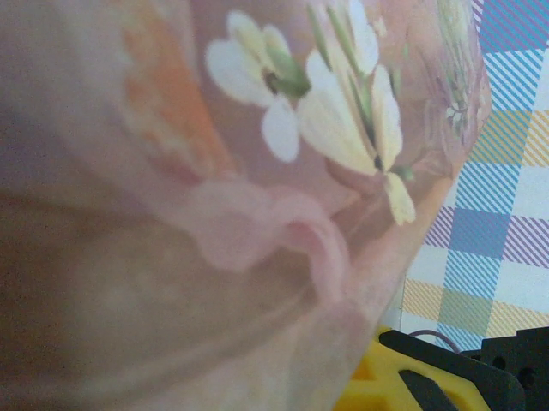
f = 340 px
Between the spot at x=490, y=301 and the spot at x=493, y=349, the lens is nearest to the spot at x=493, y=349.
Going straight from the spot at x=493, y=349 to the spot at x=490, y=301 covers 63.0 cm.
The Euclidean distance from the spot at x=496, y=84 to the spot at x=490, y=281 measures 35.5 cm.
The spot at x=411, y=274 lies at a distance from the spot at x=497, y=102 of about 36.6 cm.
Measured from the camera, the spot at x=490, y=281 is 63.0 cm away.
